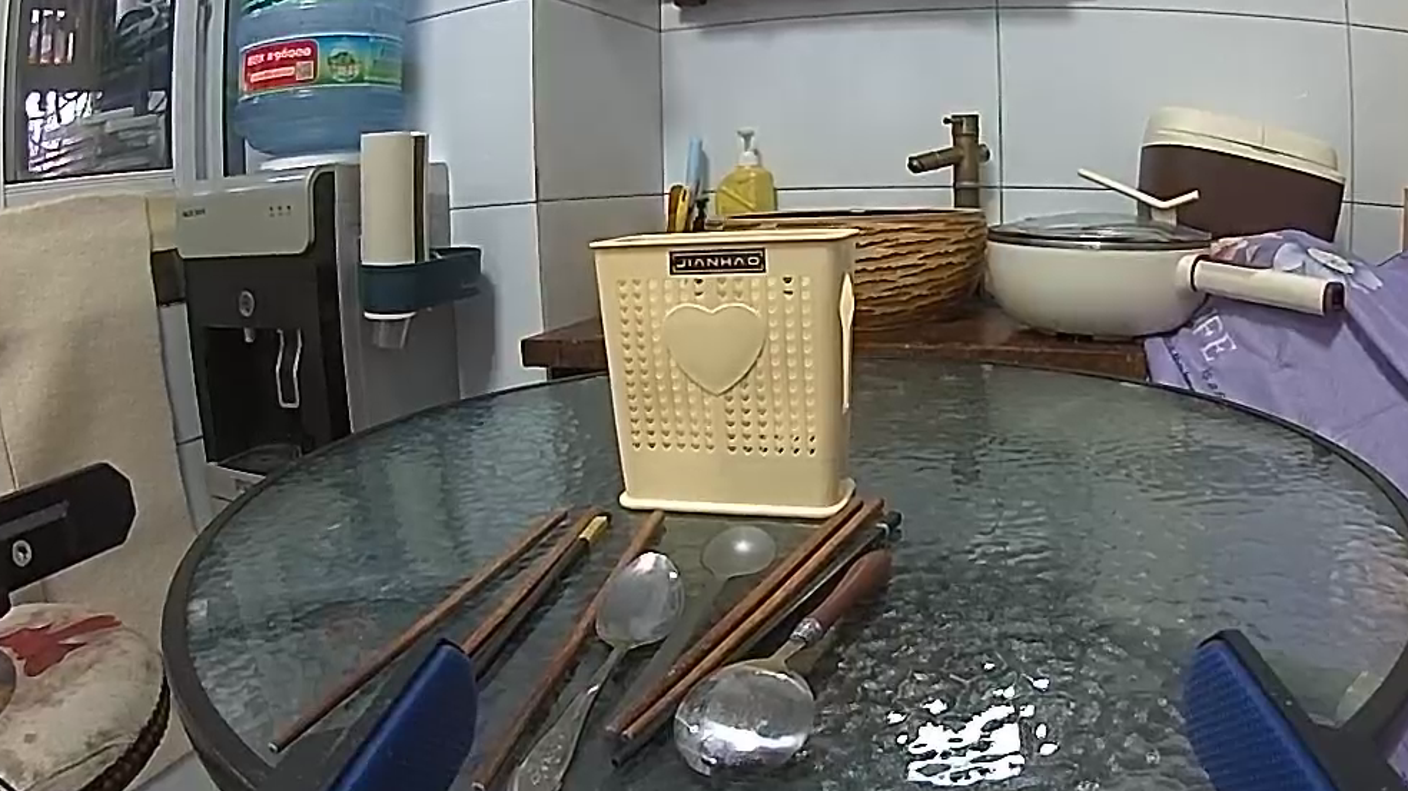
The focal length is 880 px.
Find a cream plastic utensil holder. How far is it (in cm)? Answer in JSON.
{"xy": [726, 333], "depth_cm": 47.1}
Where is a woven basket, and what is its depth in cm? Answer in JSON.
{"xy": [916, 256], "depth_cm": 106.3}
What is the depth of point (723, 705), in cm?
28.5
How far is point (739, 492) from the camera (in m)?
0.495
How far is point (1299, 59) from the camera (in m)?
1.208
